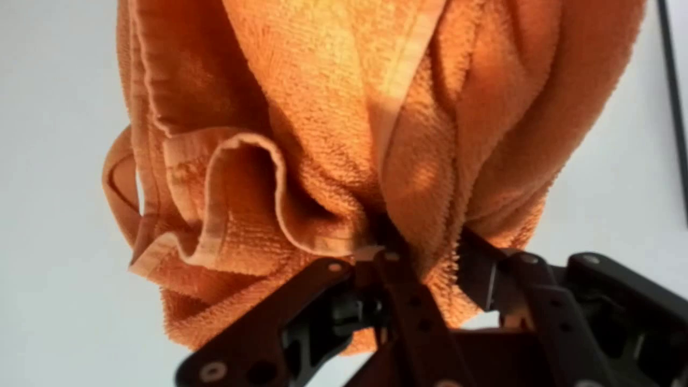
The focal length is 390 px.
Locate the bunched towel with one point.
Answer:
(322, 80)

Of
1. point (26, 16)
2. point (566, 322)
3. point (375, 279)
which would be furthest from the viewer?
point (26, 16)

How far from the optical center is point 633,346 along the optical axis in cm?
9.9

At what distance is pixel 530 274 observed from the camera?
114 millimetres

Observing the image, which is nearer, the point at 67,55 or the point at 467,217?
the point at 467,217

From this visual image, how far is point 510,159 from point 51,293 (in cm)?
56.5

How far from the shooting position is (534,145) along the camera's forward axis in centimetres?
13.1

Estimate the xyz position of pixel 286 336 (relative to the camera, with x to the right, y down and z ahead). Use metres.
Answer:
(-0.014, 0.033, 0.094)

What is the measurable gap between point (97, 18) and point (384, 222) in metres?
0.430

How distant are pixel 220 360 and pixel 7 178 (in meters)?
0.528

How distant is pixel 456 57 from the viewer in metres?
0.117

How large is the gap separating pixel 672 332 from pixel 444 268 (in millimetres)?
62

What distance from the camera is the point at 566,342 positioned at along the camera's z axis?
0.081 metres

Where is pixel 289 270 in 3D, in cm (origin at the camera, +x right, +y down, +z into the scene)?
(-2.4, 3.2, 16.5)

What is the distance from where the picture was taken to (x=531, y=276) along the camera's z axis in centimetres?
11.3

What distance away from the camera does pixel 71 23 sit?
1.367ft

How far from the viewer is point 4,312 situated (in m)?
0.498

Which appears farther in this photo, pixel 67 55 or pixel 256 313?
pixel 67 55
